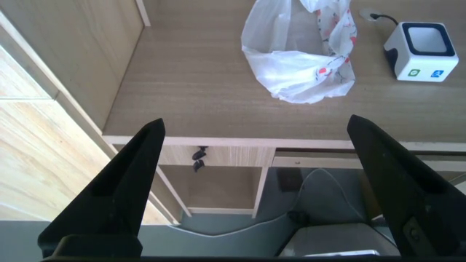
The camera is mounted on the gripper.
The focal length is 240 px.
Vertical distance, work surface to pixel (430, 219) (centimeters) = 28.4
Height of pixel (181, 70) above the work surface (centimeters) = 0.0
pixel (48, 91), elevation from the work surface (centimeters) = 12.5
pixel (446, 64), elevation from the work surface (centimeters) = 4.6
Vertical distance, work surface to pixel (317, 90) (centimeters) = 3.9
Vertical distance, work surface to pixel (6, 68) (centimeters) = 16.7
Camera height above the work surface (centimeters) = 36.0
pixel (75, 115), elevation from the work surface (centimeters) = 6.6
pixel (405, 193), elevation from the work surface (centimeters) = 27.7
